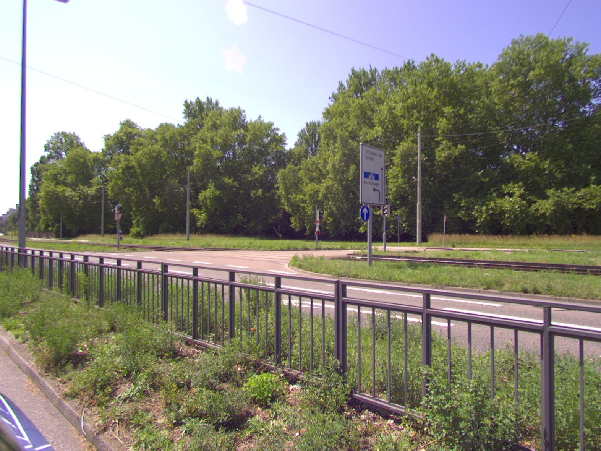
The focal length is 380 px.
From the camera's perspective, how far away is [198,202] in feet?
218

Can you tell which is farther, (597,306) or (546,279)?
(546,279)

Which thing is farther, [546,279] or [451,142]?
[451,142]

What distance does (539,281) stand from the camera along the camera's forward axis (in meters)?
9.78

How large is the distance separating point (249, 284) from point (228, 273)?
143 inches

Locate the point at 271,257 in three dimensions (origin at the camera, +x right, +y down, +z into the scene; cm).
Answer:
(-178, 192, 2384)

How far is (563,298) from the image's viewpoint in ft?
28.4

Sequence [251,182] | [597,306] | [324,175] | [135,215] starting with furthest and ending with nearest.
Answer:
[135,215]
[251,182]
[324,175]
[597,306]

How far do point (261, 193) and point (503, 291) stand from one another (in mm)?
56560

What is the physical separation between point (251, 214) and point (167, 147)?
20613 mm

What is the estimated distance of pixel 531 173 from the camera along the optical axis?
38.2 m

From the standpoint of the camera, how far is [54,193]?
81832mm

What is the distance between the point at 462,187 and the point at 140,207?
52.8 meters

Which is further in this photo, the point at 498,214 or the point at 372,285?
the point at 498,214

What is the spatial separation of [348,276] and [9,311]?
9.29 m

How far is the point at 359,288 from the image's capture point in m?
11.3

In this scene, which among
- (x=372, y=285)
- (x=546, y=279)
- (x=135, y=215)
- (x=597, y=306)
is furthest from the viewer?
(x=135, y=215)

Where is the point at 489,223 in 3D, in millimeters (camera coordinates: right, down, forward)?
(19061, -252, 37751)

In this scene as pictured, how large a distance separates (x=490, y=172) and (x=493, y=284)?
1396 inches

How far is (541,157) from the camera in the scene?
38.7m

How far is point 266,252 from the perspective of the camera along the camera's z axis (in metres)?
29.6

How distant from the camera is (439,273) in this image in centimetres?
1178

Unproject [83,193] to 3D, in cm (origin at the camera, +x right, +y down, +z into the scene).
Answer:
(-4437, -635, 7982)
